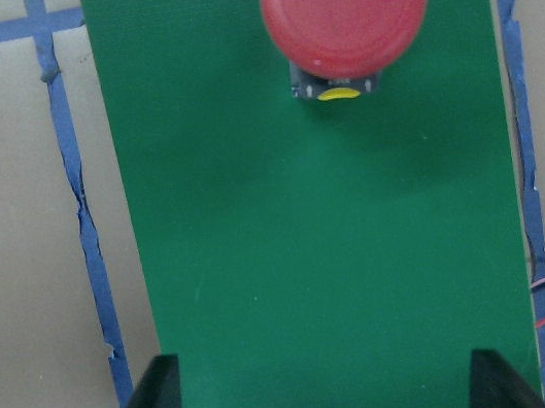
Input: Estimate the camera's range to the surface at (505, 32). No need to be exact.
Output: 9 inches
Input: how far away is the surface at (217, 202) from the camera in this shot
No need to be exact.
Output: 7 inches
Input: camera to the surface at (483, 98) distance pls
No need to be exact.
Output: 7 inches
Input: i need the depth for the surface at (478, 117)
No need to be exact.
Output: 7 inches
